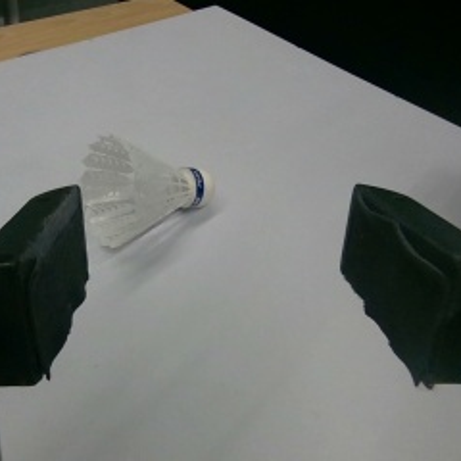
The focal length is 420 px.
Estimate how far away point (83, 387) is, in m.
0.19
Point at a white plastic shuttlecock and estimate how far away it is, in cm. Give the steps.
Location: (154, 191)
Edges: (122, 244), (155, 158)
Size in the image = √((155 - 122)² + (244 - 158)²) = 92 px
Actual size ≈ 5.6 cm
Distance from the camera = focal length · actual size / size in the image = 420 · 5.6 / 92 = 25.6 cm
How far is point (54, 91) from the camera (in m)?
0.35
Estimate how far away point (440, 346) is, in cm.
7.4
